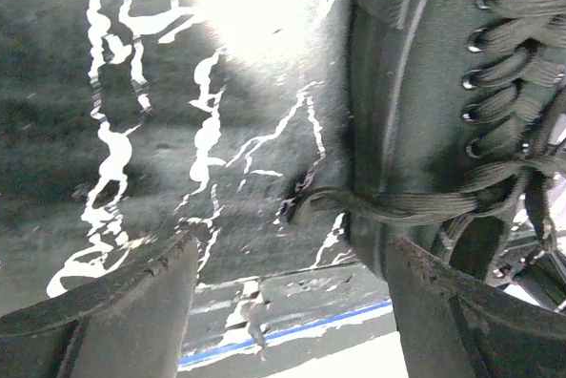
<question>I want to know the distance between the gripper fingertips and the shoe.</question>
<answer>9.7 cm</answer>
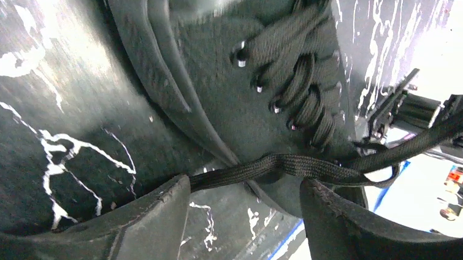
<question>I want to know the distance between the gripper fingertips and the black sneaker located at (x=238, y=66).</question>
<answer>7.1 cm</answer>
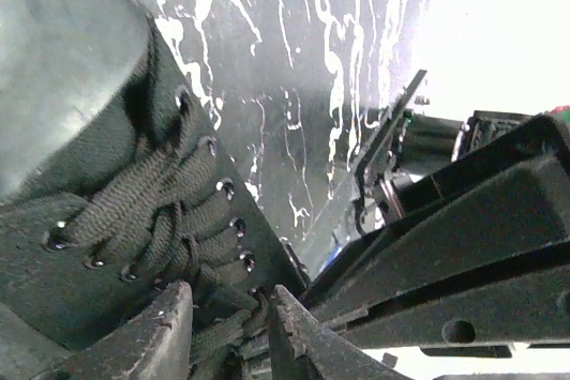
<question>I want to know the distance between the gripper fingertips and the black sneaker.</question>
<answer>8.1 cm</answer>
